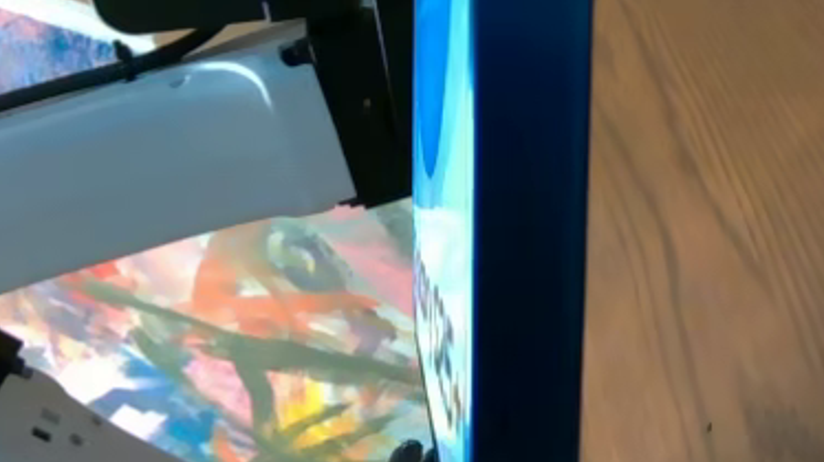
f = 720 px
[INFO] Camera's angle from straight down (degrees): 75
